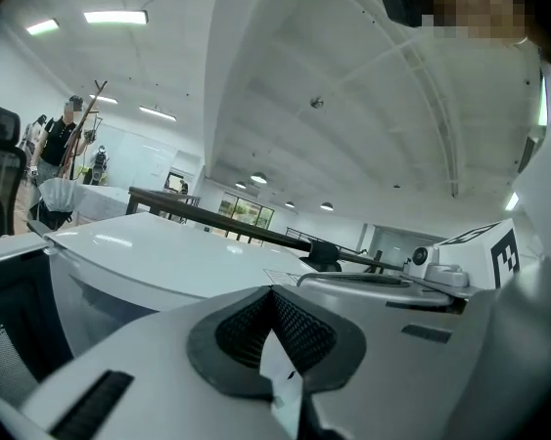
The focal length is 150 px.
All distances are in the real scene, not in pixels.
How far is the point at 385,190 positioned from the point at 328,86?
383.6cm

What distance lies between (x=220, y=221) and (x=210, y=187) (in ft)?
17.23

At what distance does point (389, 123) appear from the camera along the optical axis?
2120 millimetres

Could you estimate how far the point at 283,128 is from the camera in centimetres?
327.8

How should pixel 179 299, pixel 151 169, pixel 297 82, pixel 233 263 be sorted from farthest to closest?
pixel 151 169 > pixel 297 82 > pixel 233 263 > pixel 179 299

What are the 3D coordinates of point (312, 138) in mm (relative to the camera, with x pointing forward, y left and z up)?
(3336, -936, 2012)

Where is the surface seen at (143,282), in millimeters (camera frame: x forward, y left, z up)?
(90, 107, -52)

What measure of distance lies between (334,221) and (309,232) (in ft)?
3.50

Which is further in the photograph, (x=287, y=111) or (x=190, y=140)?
(x=190, y=140)

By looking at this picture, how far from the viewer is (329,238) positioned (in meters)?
5.62

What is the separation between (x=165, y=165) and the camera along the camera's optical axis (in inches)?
142.75

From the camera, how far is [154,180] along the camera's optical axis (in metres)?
3.51

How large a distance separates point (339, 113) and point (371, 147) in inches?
45.62

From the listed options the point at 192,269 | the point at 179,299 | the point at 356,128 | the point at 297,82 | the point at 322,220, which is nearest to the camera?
the point at 179,299

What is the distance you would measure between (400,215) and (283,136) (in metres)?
4.21

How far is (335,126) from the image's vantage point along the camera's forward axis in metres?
2.75

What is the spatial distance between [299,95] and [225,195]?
4378mm

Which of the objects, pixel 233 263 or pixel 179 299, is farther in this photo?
pixel 233 263

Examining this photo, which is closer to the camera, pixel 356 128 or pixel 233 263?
pixel 233 263

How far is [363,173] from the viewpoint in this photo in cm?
399.4

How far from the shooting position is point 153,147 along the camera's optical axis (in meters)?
3.27

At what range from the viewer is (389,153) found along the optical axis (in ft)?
9.24

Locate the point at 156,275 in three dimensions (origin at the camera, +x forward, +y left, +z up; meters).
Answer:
(0.105, 0.106, -0.050)
